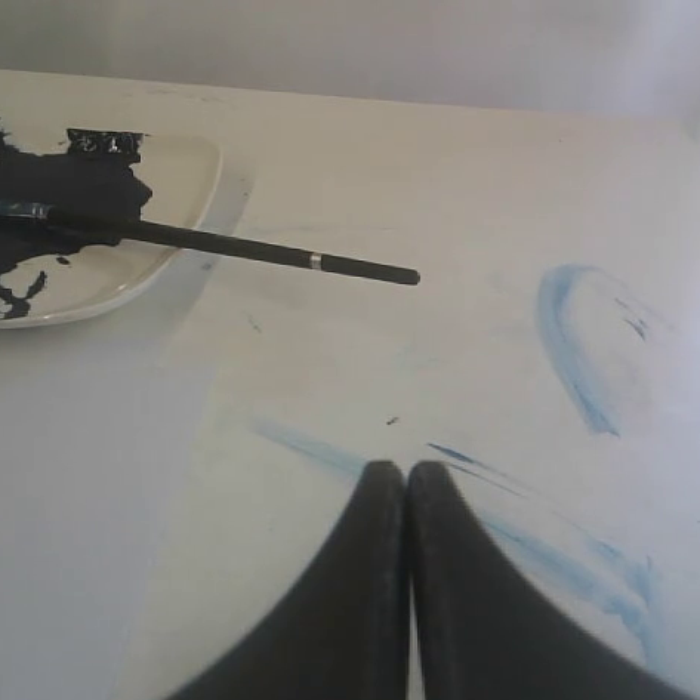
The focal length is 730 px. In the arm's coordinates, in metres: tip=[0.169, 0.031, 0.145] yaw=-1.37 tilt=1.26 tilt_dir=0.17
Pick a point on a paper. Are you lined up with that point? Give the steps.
Paper: pixel (39, 520)
Where the gripper would land, going straight down: below the image
Gap right in the image ≈ -0.127 m
Gap up in the image ≈ 0.109 m
Image right, in the arm's axes = (cos(yaw), sin(yaw)) = (cos(-1.37), sin(-1.37)) = (0.199, -0.980)
Image up, in the arm's axes = (-sin(yaw), cos(yaw)) = (0.980, 0.199)
Move = gap right × image right + gap up × image up = -0.127 × (0.199, -0.980) + 0.109 × (0.980, 0.199) = (0.082, 0.146) m
Target = tip + move = (0.169, 0.031) + (0.082, 0.146) = (0.251, 0.177) m
Distance to move = √(0.082² + 0.146²) = 0.167 m
Lined up (within 0.02 m)? 0.167 ≥ 0.02, so no
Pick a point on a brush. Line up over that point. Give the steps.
Brush: pixel (216, 240)
Where the gripper would land, going straight down: below the image
Gap right in the image ≈ -0.086 m
Gap up in the image ≈ 0.278 m
Image right, in the arm's axes = (cos(yaw), sin(yaw)) = (cos(-1.37), sin(-1.37)) = (0.199, -0.980)
Image up, in the arm's axes = (-sin(yaw), cos(yaw)) = (0.980, 0.199)
Move = gap right × image right + gap up × image up = -0.086 × (0.199, -0.980) + 0.278 × (0.980, 0.199) = (0.255, 0.140) m
Target = tip + move = (0.169, 0.031) + (0.255, 0.140) = (0.424, 0.171) m
Distance to move = √(0.255² + 0.140²) = 0.291 m
Lined up before moving (within 0.02 m)? 0.291 ≥ 0.02, so no
